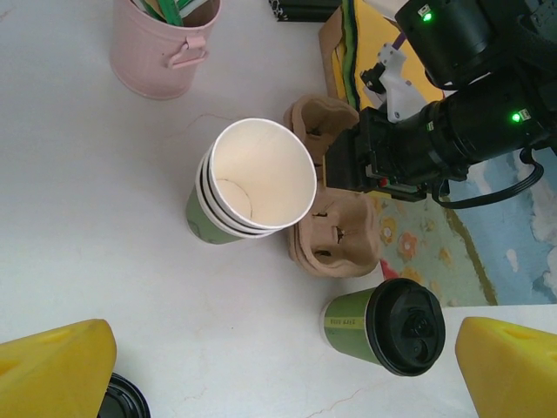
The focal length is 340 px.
What is the depth value of the point at (326, 340)? Reply in plain English.
About 39.2 centimeters from the camera.
Which has the lower depth value, the point at (277, 158) or the point at (266, 270)? Reply in plain English.
Going with the point at (277, 158).
Report the depth value at the point at (451, 260). Reply in plain English.
About 36.9 centimeters from the camera.
I want to know how far the point at (541, 208) is from the camera. Reply in plain English.
Somewhere near 29.1 centimeters.
Estimate the camera's range to the point at (470, 137). Reply in plain English.
Estimated at 23.5 centimeters.
What distance is the point at (253, 333) from the camera at? Reply in plain English.
The point at (253, 333) sits about 36.4 centimeters away.
